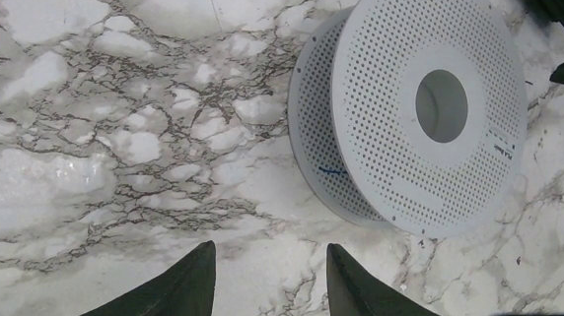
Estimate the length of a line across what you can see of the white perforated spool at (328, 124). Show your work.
Actual size ≈ 15.6 cm
Edges: (313, 32), (344, 218)
Apparent size = √((344 - 313)² + (218 - 32)²) = 189 px
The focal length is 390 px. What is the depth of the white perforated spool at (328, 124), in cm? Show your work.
Depth = focal length × actual size / apparent size = 390 × 15.6 / 189 = 32.2 cm
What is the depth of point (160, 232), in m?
0.27
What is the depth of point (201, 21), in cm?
27.6
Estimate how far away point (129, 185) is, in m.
0.26
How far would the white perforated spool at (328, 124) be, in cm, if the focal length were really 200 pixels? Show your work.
Depth = focal length × actual size / apparent size = 200 × 15.6 / 189 = 16.5 cm
